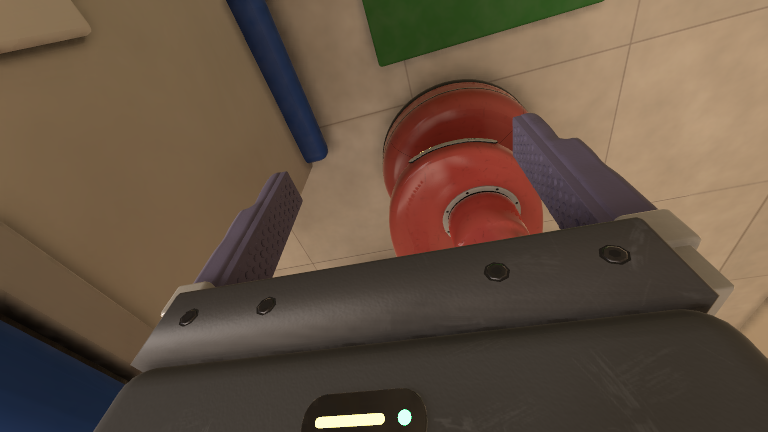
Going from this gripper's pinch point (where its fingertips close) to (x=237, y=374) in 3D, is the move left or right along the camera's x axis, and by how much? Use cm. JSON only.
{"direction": "left", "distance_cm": 3.4}

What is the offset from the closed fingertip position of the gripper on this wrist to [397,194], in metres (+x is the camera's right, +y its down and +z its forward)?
(0.023, -0.019, 0.488)

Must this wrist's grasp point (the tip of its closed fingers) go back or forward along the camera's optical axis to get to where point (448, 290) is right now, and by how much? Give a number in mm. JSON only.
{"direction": "back", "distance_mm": 92}

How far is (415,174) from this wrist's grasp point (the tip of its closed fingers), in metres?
0.461

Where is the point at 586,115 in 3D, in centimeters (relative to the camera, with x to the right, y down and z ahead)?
(63.1, -31.3, 93.2)

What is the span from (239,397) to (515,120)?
0.445ft

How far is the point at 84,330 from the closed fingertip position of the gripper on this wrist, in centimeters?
36.4

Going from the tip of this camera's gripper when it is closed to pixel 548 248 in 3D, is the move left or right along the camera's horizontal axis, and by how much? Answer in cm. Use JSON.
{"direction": "right", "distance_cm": 2.6}

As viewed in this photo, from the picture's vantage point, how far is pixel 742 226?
1.203 m

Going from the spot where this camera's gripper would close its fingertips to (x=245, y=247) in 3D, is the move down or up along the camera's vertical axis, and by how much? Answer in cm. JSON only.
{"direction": "down", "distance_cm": 3.8}

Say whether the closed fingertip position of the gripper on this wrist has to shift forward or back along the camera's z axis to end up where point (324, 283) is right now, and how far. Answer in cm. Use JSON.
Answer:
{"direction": "back", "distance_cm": 8.2}

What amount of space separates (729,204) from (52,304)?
183.7 cm

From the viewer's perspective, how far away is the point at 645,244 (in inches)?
2.14

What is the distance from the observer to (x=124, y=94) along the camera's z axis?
414mm

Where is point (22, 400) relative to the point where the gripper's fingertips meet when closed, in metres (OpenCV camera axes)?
(-0.232, 0.142, 0.036)

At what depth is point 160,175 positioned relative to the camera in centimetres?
44.4

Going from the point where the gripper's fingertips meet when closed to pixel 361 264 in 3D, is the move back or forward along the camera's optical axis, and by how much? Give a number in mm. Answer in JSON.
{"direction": "back", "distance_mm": 80}

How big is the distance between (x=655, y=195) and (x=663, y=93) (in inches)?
16.18

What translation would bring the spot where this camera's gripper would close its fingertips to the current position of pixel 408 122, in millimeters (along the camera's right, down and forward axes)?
(60, -227, 662)

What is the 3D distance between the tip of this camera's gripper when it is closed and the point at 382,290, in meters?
0.098
